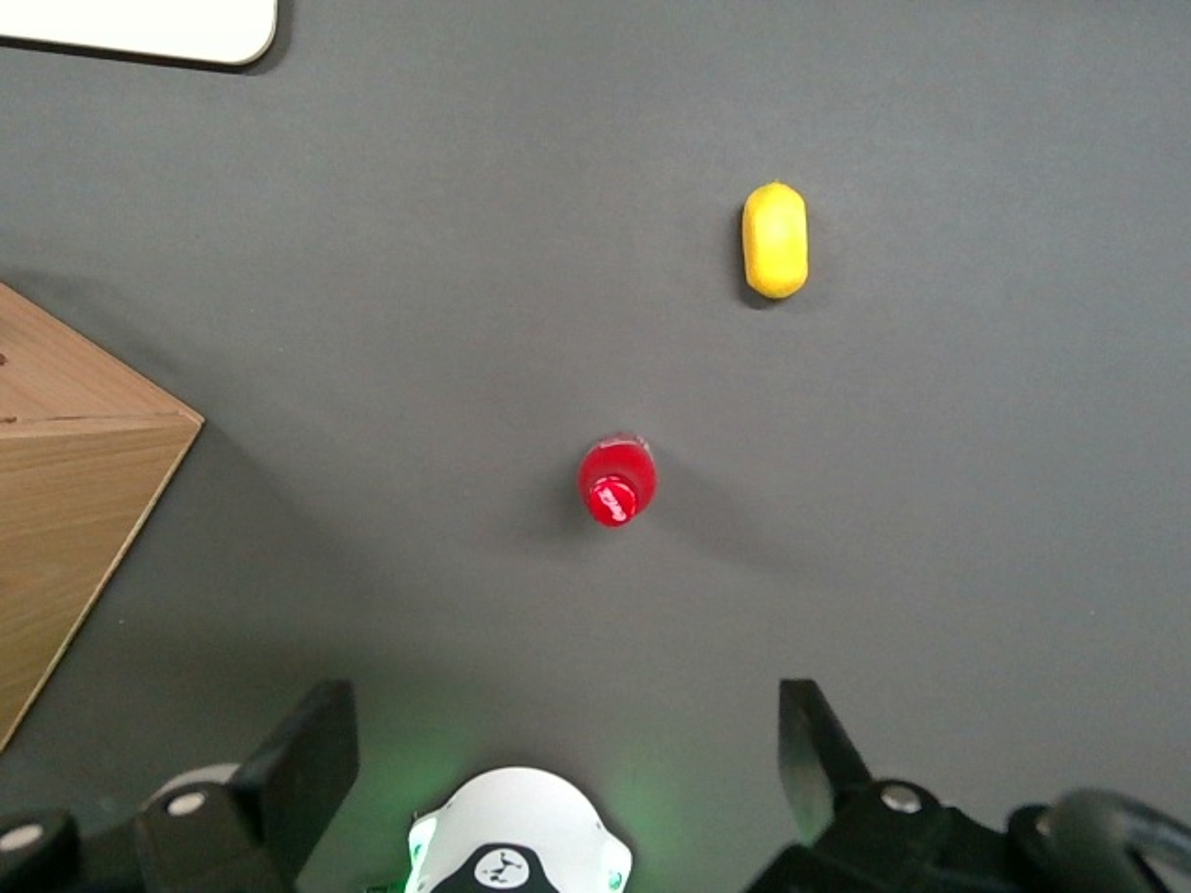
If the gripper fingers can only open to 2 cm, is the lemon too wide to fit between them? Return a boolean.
True
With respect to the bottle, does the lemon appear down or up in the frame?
Up
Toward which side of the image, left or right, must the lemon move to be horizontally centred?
Left
